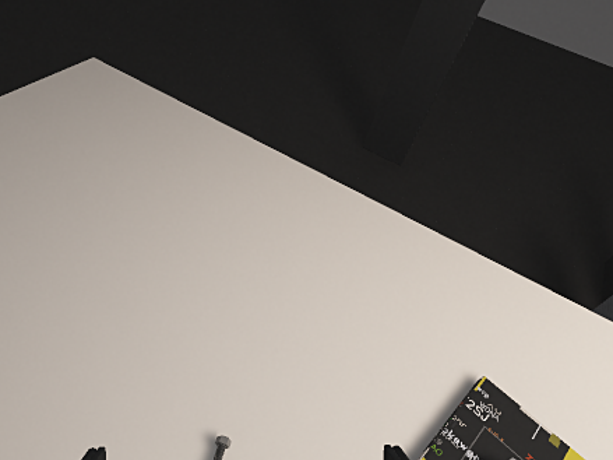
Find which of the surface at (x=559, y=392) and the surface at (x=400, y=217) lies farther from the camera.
The surface at (x=400, y=217).

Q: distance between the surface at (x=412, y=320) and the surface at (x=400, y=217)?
19.1 cm.

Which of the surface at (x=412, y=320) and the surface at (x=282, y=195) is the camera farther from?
The surface at (x=282, y=195).

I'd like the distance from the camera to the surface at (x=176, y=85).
228.5 cm.

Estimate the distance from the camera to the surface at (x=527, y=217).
220.0 cm.

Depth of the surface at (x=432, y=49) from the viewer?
191.0 cm.

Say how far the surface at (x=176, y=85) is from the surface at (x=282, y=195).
185.7 cm.

